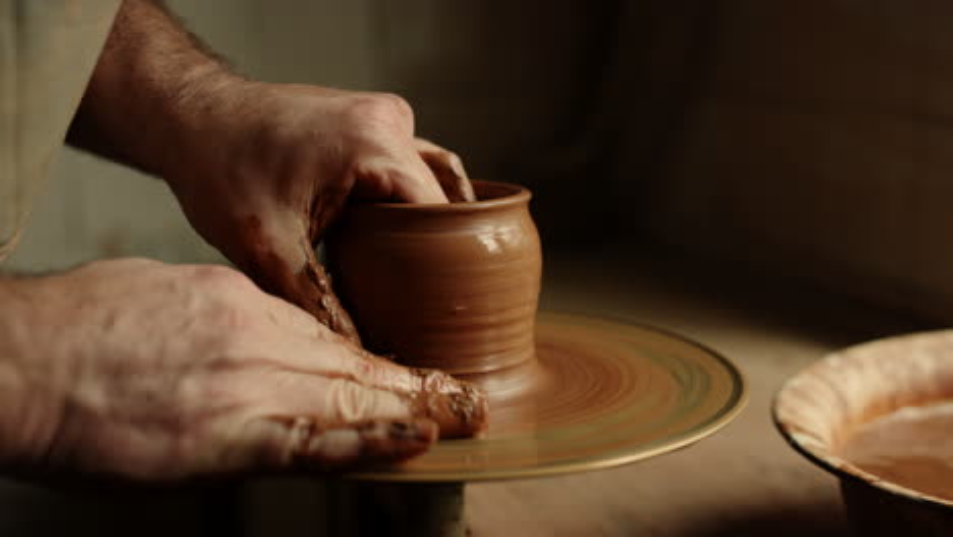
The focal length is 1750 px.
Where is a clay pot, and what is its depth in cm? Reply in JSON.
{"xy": [442, 281], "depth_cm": 100.6}
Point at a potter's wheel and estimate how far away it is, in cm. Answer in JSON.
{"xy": [591, 407], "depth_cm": 99.1}
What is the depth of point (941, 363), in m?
1.082
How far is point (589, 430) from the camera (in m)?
0.955
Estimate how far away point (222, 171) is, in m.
1.055
